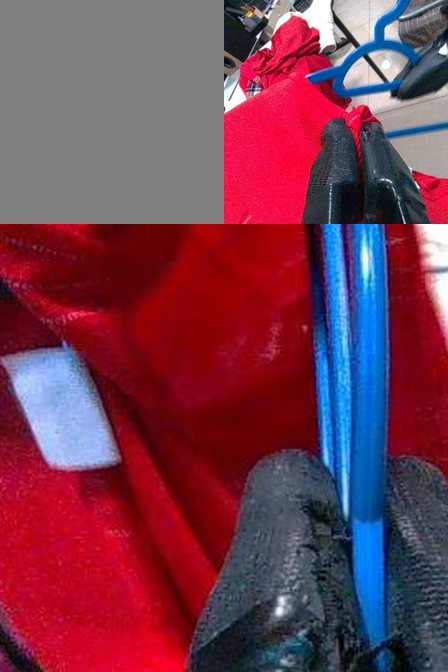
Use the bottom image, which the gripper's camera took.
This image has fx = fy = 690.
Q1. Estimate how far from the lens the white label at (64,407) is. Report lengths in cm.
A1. The white label at (64,407) sits about 14.6 centimeters away.

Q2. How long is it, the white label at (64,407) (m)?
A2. Maybe 0.028 meters.

